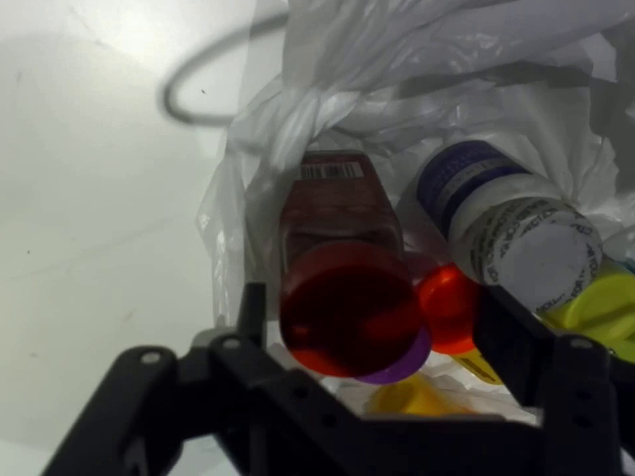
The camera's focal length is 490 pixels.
Q1. Please report the distance between the lens and the smaller red cap seen at x=448, y=309. Reply in plain English.
A1. Looks like 9.6 inches.

Q2. So how far away from us is the spot at x=533, y=30 in this picture? Reply in plain English.
A2. Around 7.4 inches.

Q3. Which is nearer to us in this shot, the spot at x=299, y=174 or the spot at x=249, y=307? Reply in plain English.
A3. The spot at x=249, y=307, it seems.

Q4. Which is closest to the camera between the spot at x=223, y=292 and the spot at x=370, y=23? Reply in plain English.
A4. It's the spot at x=370, y=23.

